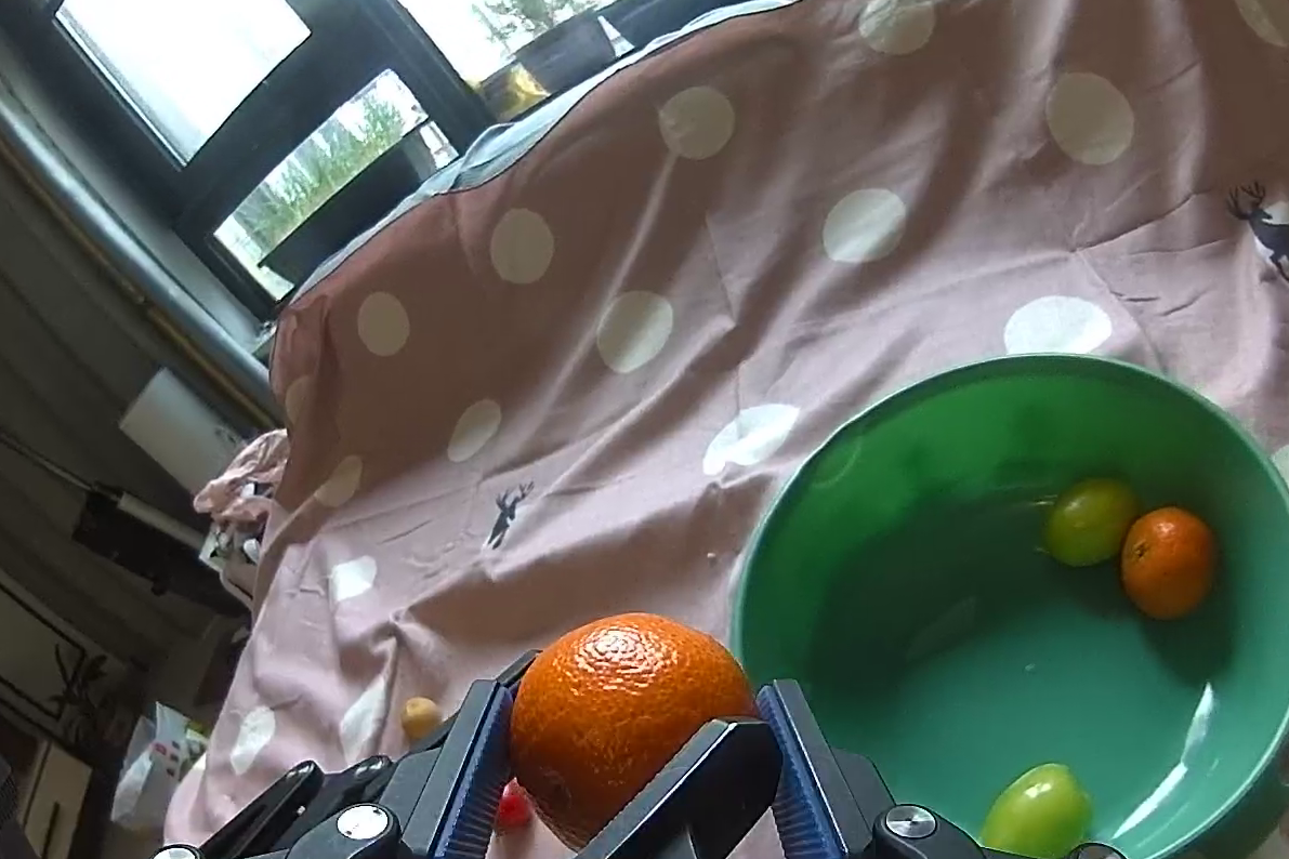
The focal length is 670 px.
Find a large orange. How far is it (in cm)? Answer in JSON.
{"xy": [612, 698], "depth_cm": 10.2}
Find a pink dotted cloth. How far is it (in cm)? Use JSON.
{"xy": [996, 141], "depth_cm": 36.9}
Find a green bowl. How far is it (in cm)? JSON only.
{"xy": [899, 585], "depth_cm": 27.4}
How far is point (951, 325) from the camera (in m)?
0.363
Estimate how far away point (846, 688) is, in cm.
25.9
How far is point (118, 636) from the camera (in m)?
1.782
